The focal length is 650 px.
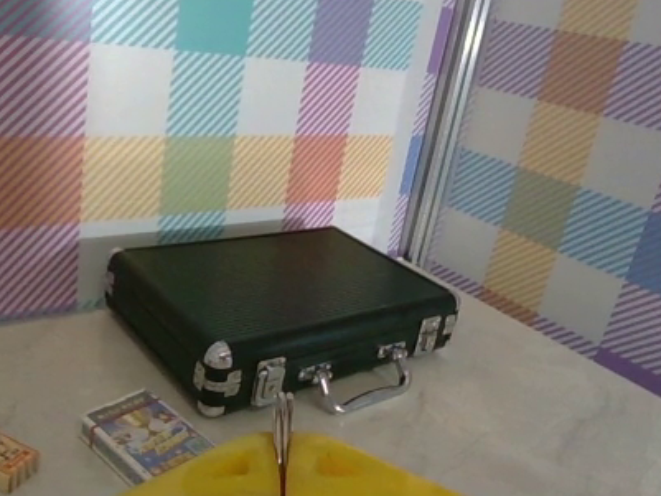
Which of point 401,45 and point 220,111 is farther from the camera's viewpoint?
point 401,45

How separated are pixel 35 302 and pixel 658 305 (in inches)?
26.76

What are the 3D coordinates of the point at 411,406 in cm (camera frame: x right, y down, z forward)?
(7.0, 13.9, 58.3)

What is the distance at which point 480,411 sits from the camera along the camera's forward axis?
0.600 meters

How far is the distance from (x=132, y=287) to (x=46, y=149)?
152mm

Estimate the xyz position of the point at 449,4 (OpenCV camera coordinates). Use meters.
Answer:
(0.158, -0.326, 0.868)

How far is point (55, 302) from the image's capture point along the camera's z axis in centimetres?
63.8

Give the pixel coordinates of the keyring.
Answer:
(282, 424)

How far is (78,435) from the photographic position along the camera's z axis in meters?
0.457

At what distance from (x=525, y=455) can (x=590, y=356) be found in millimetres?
328

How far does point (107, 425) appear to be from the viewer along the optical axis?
1.461ft

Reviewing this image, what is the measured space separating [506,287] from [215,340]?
0.531m

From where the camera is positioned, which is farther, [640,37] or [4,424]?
[640,37]

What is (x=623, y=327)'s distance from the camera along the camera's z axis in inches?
31.36

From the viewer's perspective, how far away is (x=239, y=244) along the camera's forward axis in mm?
679

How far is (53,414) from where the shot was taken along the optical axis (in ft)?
1.549

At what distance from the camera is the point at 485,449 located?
54.7cm

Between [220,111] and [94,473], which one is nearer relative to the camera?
[94,473]
